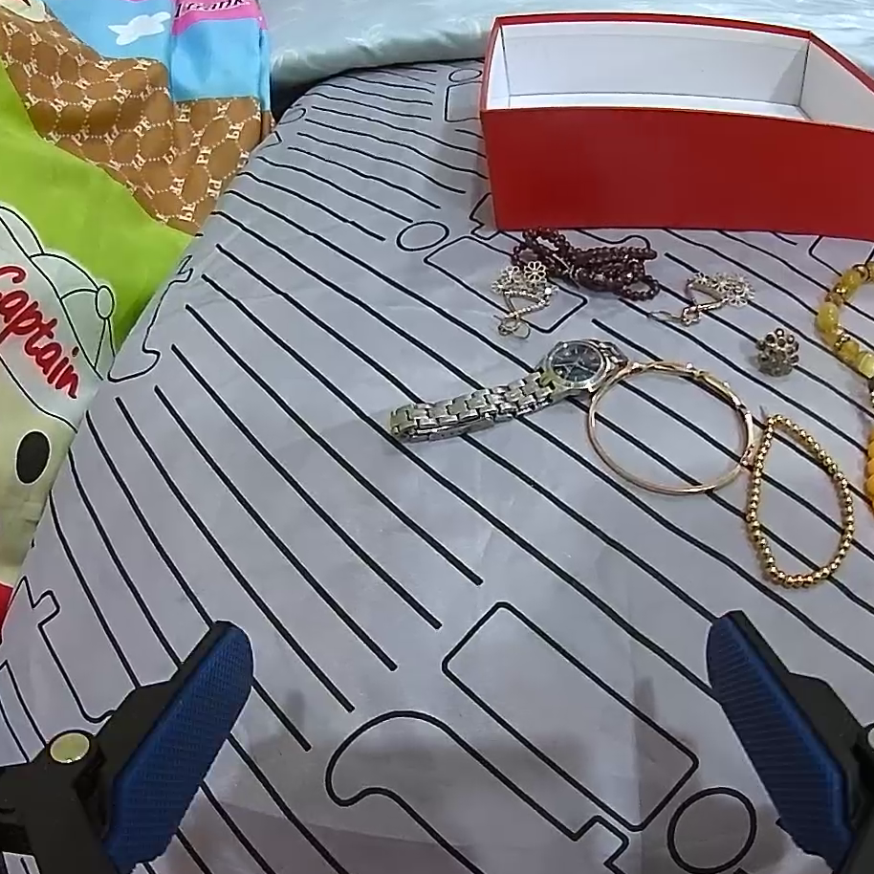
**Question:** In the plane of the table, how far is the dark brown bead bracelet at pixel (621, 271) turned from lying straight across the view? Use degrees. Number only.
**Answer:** 29

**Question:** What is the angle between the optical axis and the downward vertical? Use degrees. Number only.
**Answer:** 36

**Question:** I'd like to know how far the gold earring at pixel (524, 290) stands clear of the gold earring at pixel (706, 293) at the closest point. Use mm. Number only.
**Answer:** 45

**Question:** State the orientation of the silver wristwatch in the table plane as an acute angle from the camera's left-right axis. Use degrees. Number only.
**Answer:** 15

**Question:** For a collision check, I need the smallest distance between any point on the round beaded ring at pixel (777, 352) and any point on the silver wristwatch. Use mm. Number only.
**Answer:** 54

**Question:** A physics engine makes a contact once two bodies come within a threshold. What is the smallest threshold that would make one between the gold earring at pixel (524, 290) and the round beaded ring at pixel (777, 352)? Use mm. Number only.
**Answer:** 91

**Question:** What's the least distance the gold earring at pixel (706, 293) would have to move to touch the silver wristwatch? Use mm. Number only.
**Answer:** 31

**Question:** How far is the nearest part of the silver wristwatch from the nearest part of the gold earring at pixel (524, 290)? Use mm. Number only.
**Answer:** 21

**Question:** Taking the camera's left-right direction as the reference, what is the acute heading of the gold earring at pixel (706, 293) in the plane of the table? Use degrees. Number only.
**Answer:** 22

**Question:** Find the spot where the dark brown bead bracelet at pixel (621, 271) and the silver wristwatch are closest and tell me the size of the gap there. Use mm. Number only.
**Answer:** 35

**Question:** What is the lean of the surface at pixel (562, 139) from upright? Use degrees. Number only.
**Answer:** 0

